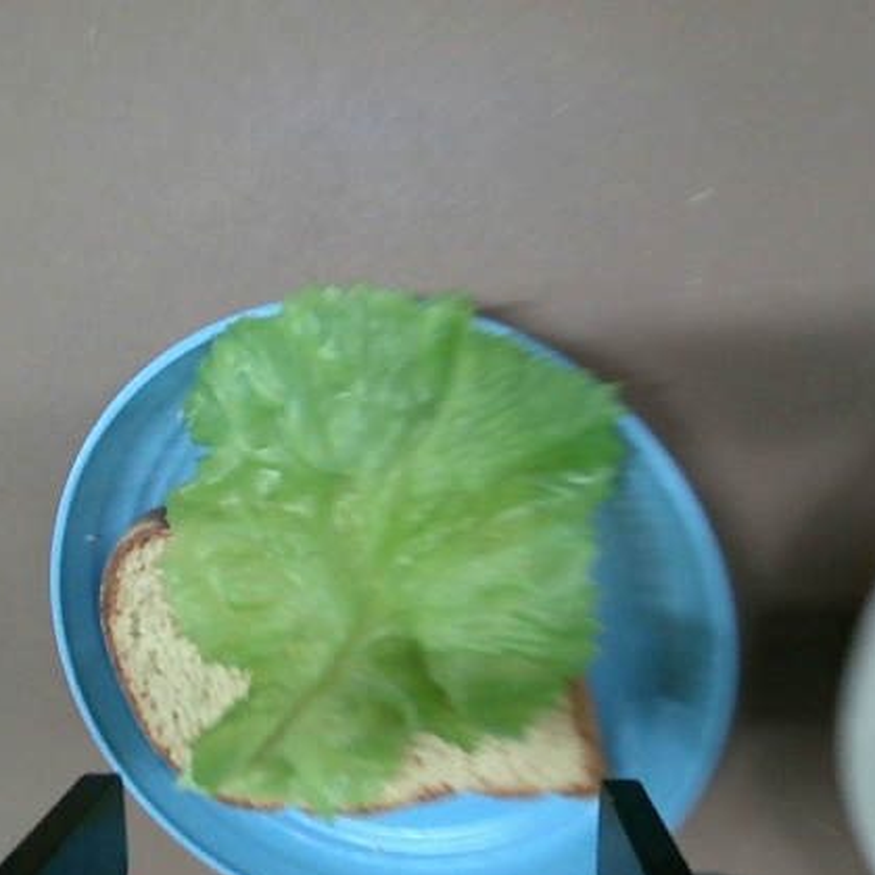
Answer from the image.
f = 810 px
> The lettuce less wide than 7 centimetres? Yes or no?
No.
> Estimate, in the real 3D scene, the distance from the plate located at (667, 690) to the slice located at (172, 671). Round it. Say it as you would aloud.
Fourteen centimetres.
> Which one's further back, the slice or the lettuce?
The slice.
